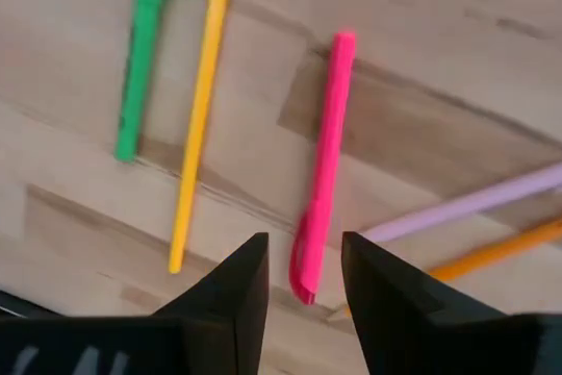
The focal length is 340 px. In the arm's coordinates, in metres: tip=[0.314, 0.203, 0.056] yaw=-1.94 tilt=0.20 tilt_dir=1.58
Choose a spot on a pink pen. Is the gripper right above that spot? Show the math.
Pink pen: pixel (323, 156)
Going straight down, the gripper lands at: (323, 176)
Offset right in the image: about -0.001 m
Offset up in the image: about 0.010 m
Image right, in the arm's axes = (cos(yaw), sin(yaw)) = (cos(-1.94), sin(-1.94)) = (-0.361, -0.933)
Image up, in the arm's axes = (-sin(yaw), cos(yaw)) = (0.933, -0.361)
Move = offset right * image right + offset up * image up = -0.001 * (-0.361, -0.933) + 0.010 * (0.933, -0.361) = (0.010, -0.003) m
New position = tip + move = (0.314, 0.203) + (0.010, -0.003) = (0.324, 0.200) m
Length of the move = sqrt(0.010^2 + (-0.003)^2) = 0.010 m
Lined up (within 0.02 m)? 0.010 < 0.02, so yes
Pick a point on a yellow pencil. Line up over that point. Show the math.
Yellow pencil: pixel (198, 135)
Going straight down, the gripper lands at: (323, 176)
Offset right in the image: about -0.061 m
Offset up in the image: about 0.017 m
Image right, in the arm's axes = (cos(yaw), sin(yaw)) = (cos(-1.94), sin(-1.94)) = (-0.361, -0.933)
Image up, in the arm's axes = (-sin(yaw), cos(yaw)) = (0.933, -0.361)
Move = offset right * image right + offset up * image up = -0.061 * (-0.361, -0.933) + 0.017 * (0.933, -0.361) = (0.038, 0.051) m
New position = tip + move = (0.314, 0.203) + (0.038, 0.051) = (0.352, 0.254) m
Length of the move = sqrt(0.038^2 + 0.051^2) = 0.064 m
Already lined up (within 0.02 m)? 0.064 >= 0.02, so no
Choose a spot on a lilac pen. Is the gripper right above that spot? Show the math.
Lilac pen: pixel (501, 193)
Going straight down, the gripper lands at: (323, 176)
Offset right in the image: about 0.082 m
Offset up in the image: about -0.004 m
Image right, in the arm's axes = (cos(yaw), sin(yaw)) = (cos(-1.94), sin(-1.94)) = (-0.361, -0.933)
Image up, in the arm's axes = (-sin(yaw), cos(yaw)) = (0.933, -0.361)
Move = offset right * image right + offset up * image up = 0.082 * (-0.361, -0.933) + (-0.004) * (0.933, -0.361) = (-0.033, -0.075) m
New position = tip + move = (0.314, 0.203) + (-0.033, -0.075) = (0.281, 0.128) m
Length of the move = sqrt((-0.033)^2 + (-0.075)^2) = 0.082 m
Lined up (within 0.02 m)? 0.082 >= 0.02, so no
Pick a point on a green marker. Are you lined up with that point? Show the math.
Green marker: pixel (135, 84)
Going straight down, the gripper lands at: (323, 176)
Offset right in the image: about -0.087 m
Offset up in the image: about 0.041 m
Image right, in the arm's axes = (cos(yaw), sin(yaw)) = (cos(-1.94), sin(-1.94)) = (-0.361, -0.933)
Image up, in the arm's axes = (-sin(yaw), cos(yaw)) = (0.933, -0.361)
Move = offset right * image right + offset up * image up = -0.087 * (-0.361, -0.933) + 0.041 * (0.933, -0.361) = (0.070, 0.066) m
New position = tip + move = (0.314, 0.203) + (0.070, 0.066) = (0.384, 0.269) m
Length of the move = sqrt(0.070^2 + 0.066^2) = 0.096 m
Lined up (within 0.02 m)? 0.096 >= 0.02, so no
